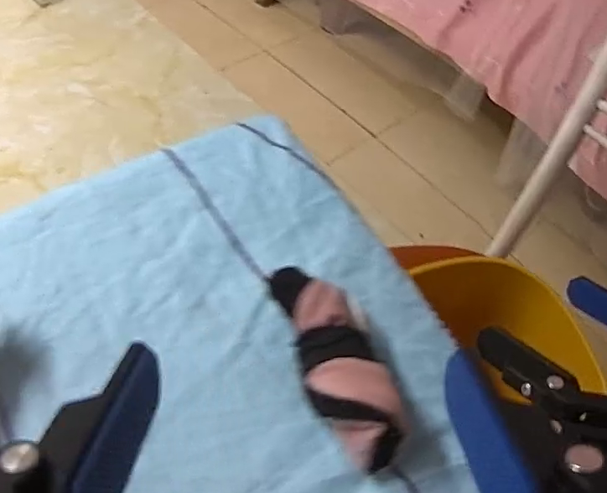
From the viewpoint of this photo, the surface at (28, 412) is 0.2 m away.
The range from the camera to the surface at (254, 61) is 1.6 m.
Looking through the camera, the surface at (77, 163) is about 1.3 m away.
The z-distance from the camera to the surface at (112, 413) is 0.1 m.
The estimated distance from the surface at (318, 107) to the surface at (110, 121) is 0.6 m.
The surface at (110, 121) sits 1.4 m from the camera.
